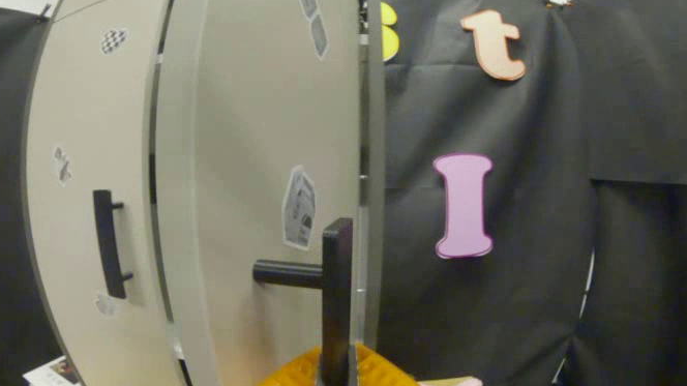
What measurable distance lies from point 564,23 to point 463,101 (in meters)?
0.219

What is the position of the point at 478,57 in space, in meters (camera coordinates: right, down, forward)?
(0.138, -0.161, 0.295)

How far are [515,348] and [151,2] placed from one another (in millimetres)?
482

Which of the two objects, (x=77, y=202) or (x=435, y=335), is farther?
(x=435, y=335)

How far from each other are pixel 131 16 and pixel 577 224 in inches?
17.35

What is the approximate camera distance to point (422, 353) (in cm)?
31.9

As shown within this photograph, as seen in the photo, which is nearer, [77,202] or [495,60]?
[77,202]

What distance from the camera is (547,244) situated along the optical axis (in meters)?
0.317

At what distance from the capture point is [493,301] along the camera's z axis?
0.319 m

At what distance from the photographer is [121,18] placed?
104mm

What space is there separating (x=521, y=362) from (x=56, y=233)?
0.490 metres

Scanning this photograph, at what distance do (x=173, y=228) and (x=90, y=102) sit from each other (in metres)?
0.091

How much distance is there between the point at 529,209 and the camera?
12.34 inches

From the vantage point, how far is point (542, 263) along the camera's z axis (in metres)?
0.319

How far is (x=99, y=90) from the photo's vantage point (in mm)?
110

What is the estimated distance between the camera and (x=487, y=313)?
32.0cm

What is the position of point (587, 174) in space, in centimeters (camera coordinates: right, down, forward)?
(28.5, -3.2, 31.2)

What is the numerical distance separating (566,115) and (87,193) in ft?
1.408

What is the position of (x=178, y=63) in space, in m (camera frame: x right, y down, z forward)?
(-0.048, -0.045, 0.083)

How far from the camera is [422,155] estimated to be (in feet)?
1.000

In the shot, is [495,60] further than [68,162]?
Yes
